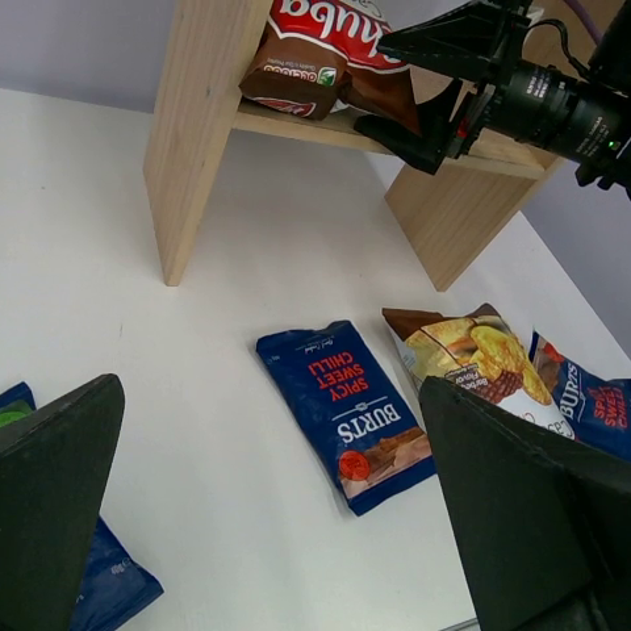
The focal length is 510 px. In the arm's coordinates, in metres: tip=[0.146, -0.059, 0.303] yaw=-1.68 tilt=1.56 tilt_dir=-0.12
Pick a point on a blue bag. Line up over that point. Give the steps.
Blue bag: at (368, 441)
Going straight down, the gripper lands at: (138, 590)
Offset right in the picture ≈ 0.193 m
Offset up in the picture ≈ 0.147 m
Picture right, in the arm's axes = (cos(yaw), sin(yaw)) = (cos(-1.68), sin(-1.68)) = (-0.109, -0.994)
Picture up, in the arm's axes = (-sin(yaw), cos(yaw)) = (0.994, -0.109)
Move = offset right × picture right + offset up × picture up = 0.193 × (-0.109, -0.994) + 0.147 × (0.994, -0.109) = (0.125, -0.208) m
New position = tip + move = (0.146, -0.059) + (0.125, -0.208) = (0.271, -0.267) m
Distance to move = √(0.125² + (-0.208)²) = 0.243 m
Lined up before moving (within 0.02 m)? 0.243 ≥ 0.02, so no
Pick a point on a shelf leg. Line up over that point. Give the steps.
Shelf leg: at (214, 36)
Going straight down, the gripper lands at: (138, 590)
Offset right in the picture ≈ -0.035 m, ignoring height (the point only appears right of the landing spot because of the viewpoint)
Offset up in the picture ≈ 0.354 m
Picture right, in the arm's axes = (cos(yaw), sin(yaw)) = (cos(-1.68), sin(-1.68)) = (-0.109, -0.994)
Picture up, in the arm's axes = (-sin(yaw), cos(yaw)) = (0.994, -0.109)
Move = offset right × picture right + offset up × picture up = -0.035 × (-0.109, -0.994) + 0.354 × (0.994, -0.109) = (0.356, -0.004) m
New position = tip + move = (0.146, -0.059) + (0.356, -0.004) = (0.502, -0.063) m
Distance to move = √(0.356² + (-0.004)²) = 0.356 m
Lined up before moving (within 0.02 m)? 0.356 ≥ 0.02, so no
